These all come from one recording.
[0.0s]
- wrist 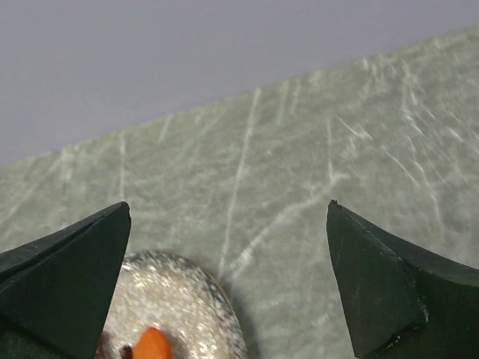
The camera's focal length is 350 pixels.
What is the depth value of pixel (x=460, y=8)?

449 millimetres.

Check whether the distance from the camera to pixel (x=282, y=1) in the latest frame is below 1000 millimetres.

Yes.

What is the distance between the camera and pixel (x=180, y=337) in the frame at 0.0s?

350 millimetres.

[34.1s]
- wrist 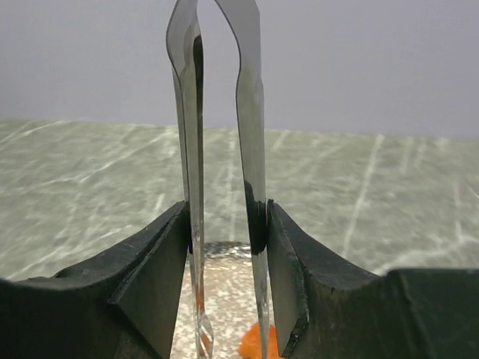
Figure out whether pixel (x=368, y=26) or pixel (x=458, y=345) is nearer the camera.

Pixel (x=458, y=345).

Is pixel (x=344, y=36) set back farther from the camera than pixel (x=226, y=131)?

No.

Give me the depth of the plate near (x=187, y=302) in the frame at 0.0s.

367 millimetres.

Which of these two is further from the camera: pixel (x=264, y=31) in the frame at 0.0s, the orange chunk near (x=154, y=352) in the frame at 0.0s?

Pixel (x=264, y=31) in the frame at 0.0s.

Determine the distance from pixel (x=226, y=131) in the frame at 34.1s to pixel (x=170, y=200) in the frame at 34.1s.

171 millimetres.

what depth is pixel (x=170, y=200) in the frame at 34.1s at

489 millimetres.

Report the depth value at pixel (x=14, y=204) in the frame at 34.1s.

513 millimetres.

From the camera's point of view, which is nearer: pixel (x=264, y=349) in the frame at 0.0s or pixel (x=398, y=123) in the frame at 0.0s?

Pixel (x=264, y=349) in the frame at 0.0s.

